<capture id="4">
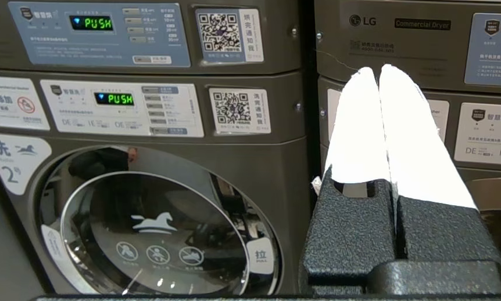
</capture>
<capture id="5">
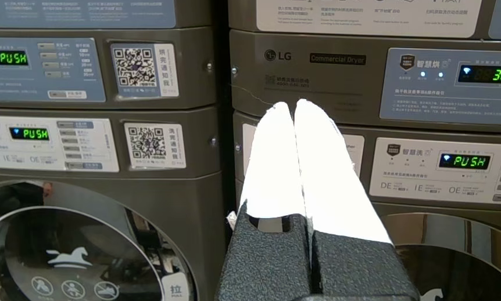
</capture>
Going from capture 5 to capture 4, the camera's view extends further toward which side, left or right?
left
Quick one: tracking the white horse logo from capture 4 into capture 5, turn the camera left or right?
left
